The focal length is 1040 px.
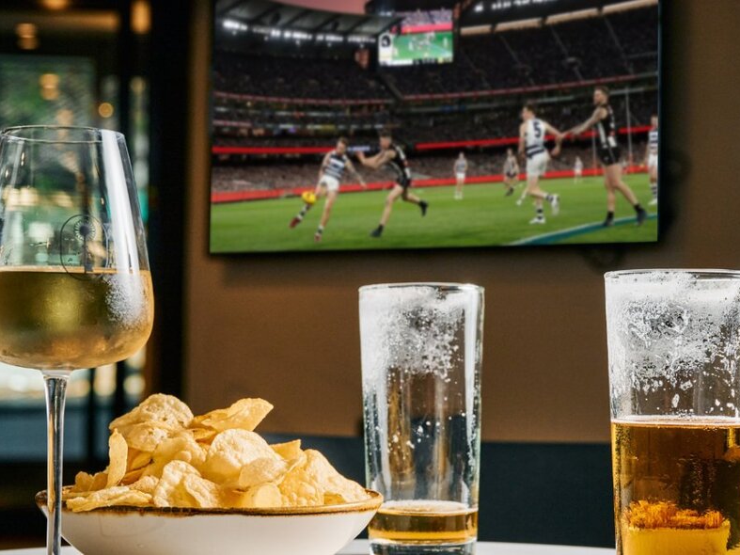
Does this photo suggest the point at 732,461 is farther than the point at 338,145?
No

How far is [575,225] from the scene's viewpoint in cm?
304

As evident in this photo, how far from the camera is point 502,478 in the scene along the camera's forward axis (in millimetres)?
2142

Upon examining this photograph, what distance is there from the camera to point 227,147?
11.2 ft

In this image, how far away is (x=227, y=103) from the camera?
3.42 m

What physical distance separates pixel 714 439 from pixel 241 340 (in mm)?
2814

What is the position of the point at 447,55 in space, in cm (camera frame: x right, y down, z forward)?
(24, -69, 321)

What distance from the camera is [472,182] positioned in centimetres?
316

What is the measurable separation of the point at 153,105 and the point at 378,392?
113 inches

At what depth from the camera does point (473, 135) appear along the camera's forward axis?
3171 mm

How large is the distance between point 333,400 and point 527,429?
2.07 ft

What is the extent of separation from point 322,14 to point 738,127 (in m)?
1.33

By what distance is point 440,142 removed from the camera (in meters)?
3.21

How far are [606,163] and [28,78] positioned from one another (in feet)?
7.98

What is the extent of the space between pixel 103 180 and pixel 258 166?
2.67 m

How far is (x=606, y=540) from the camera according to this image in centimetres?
201

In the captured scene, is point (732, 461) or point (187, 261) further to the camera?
point (187, 261)

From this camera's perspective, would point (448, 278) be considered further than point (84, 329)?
Yes

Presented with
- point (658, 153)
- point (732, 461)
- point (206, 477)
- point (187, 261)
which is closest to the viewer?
point (732, 461)

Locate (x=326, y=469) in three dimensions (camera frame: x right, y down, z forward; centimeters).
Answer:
(-4, 16, 87)

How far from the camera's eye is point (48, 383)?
2.38 feet

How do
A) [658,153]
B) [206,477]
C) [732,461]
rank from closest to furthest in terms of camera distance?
1. [732,461]
2. [206,477]
3. [658,153]

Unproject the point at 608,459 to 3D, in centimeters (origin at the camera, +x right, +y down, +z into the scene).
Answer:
(49, 37, 211)
